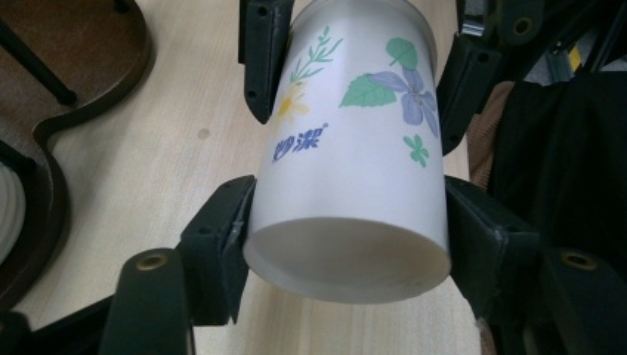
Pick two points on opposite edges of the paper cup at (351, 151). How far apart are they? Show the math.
Actual size ~ 4.2 cm
Opposite edges: (265, 151), (439, 151)
Apparent size = 439 - 265 = 174 px
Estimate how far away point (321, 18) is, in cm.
9.4
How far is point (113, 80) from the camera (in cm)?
16.2
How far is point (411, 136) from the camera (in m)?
0.071
